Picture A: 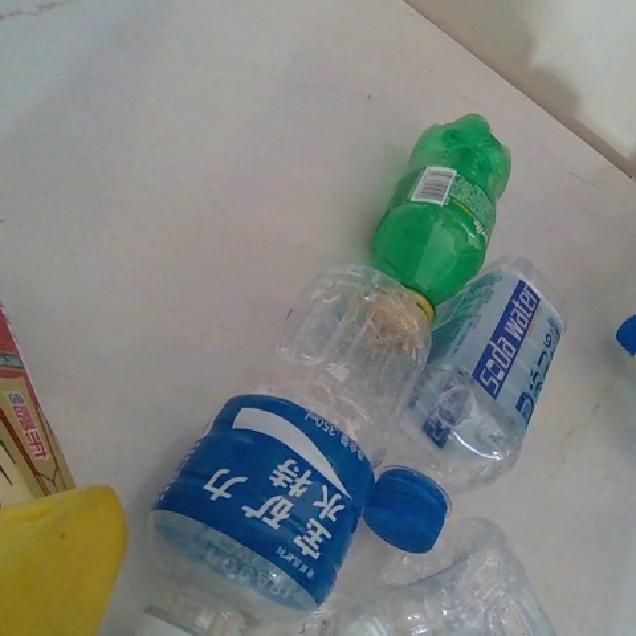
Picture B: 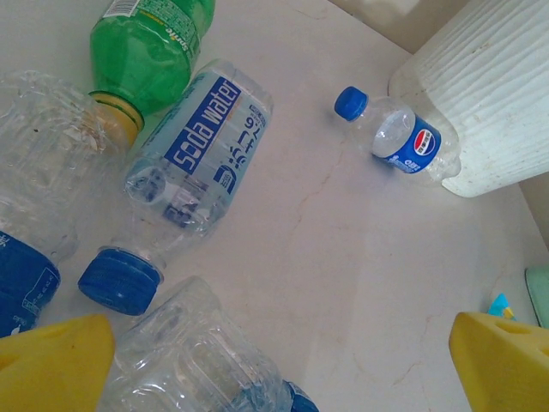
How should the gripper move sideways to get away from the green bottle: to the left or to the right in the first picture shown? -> Left.
